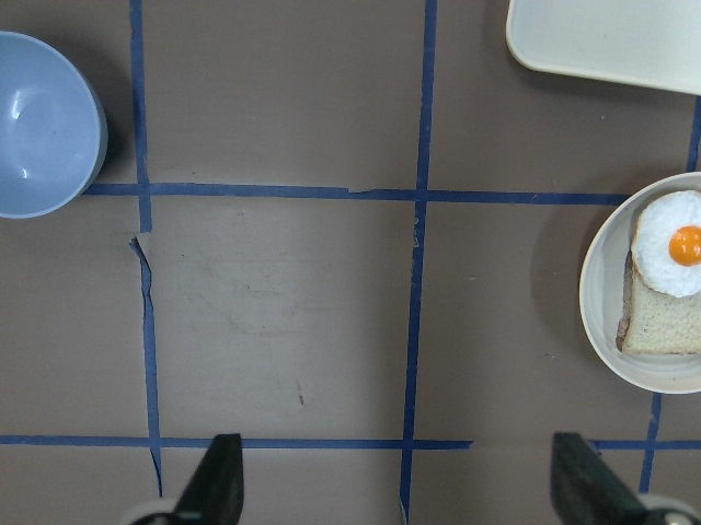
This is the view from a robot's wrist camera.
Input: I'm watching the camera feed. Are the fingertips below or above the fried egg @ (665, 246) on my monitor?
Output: below
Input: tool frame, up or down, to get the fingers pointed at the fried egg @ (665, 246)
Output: up
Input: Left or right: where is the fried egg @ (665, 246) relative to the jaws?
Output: right
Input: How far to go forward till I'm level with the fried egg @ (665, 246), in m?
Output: 0.282 m
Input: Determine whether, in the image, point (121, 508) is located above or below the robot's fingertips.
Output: below
